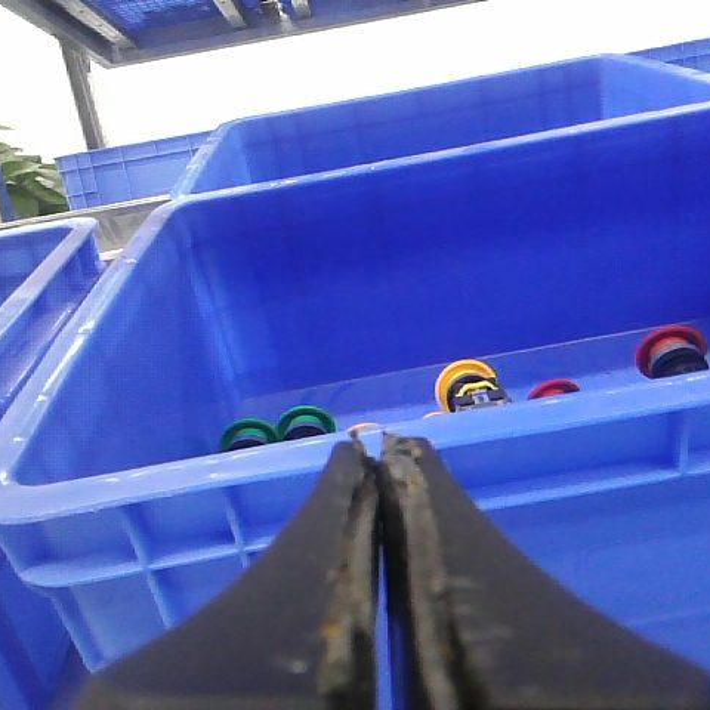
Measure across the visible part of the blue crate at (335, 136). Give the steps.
Real size ~ 43.2 cm
Opposite edges: (190, 162), (693, 72)
Apparent size = sqrt((693 - 190)**2 + (162 - 72)**2) = 511 px
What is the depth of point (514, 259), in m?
0.52
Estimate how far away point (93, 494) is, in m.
0.21
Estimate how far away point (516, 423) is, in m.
0.20
